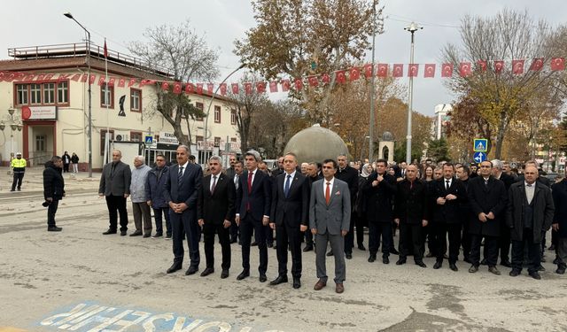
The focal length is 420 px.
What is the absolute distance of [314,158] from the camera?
11.4 metres

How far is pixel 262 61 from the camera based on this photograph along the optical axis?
27.5 meters

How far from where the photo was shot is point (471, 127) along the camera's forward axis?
34.1 meters

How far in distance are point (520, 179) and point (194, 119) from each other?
1494 inches

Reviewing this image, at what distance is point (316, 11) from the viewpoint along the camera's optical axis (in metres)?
26.2

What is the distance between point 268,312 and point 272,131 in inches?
1702

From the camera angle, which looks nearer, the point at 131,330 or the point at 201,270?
the point at 131,330

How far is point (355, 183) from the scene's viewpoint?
28.4 feet

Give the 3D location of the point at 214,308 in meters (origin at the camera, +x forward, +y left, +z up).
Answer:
(5.24, 0.85, -1.76)

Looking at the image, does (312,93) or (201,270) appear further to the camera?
(312,93)

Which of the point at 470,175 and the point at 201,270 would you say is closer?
the point at 201,270

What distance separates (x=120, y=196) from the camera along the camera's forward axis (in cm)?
998

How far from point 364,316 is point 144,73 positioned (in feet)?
123

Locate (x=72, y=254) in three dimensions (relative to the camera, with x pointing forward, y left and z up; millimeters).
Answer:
(7914, 3936, -1650)

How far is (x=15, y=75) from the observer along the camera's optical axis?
23719mm

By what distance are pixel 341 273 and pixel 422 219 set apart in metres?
2.44

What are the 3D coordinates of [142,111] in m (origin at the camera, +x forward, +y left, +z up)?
(39.94, 13.28, 5.16)

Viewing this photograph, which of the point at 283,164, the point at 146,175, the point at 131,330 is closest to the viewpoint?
the point at 131,330

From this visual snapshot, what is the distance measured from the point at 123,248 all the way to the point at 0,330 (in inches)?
164

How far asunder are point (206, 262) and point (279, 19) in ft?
73.7

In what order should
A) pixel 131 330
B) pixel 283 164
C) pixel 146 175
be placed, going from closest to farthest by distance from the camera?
1. pixel 131 330
2. pixel 283 164
3. pixel 146 175

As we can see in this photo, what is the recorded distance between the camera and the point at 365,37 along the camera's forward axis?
88.8ft

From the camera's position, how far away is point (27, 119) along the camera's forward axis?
34906 millimetres
